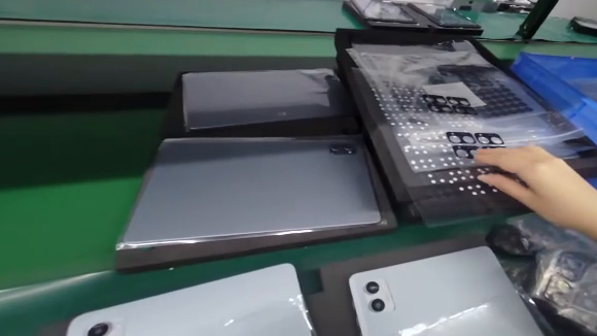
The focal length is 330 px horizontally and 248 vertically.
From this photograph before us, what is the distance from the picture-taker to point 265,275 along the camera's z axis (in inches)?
13.16

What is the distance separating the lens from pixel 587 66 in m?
0.47

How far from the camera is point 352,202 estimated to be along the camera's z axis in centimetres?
38.2

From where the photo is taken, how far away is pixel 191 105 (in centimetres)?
49.9

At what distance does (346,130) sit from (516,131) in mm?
242

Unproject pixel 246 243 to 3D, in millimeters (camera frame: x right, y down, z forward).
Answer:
(-44, 93, 365)

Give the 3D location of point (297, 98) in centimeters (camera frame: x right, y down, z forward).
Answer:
(-0.1, -14.7, 52.2)

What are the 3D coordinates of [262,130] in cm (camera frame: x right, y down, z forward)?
(-4.7, -7.1, 48.0)

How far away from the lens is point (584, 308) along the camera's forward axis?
300mm

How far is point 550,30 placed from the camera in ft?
3.19

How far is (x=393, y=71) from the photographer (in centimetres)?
46.4

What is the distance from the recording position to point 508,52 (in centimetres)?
84.3

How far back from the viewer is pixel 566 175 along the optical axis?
24.2 cm
